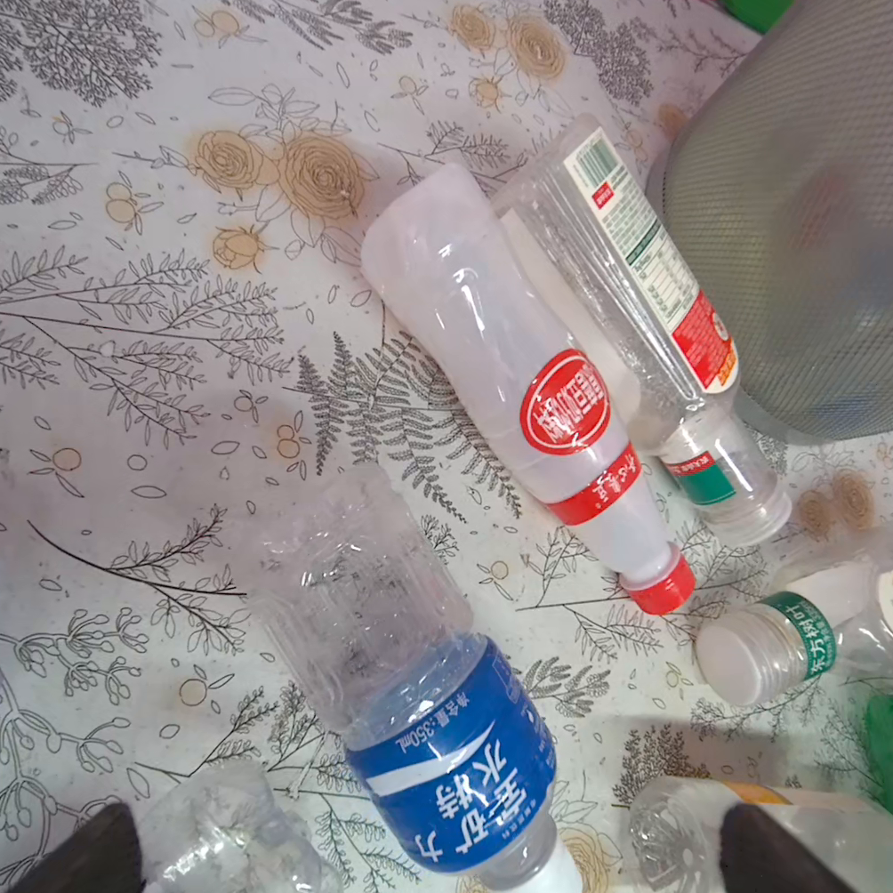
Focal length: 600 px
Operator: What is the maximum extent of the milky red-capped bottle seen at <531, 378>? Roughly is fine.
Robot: 21cm.
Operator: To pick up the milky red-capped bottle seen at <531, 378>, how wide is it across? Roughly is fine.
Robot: 5cm.
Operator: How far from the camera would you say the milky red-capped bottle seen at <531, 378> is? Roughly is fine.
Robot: 24cm.
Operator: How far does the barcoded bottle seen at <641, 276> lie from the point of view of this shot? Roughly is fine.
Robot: 25cm.
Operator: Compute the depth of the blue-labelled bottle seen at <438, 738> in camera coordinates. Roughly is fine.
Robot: 18cm.
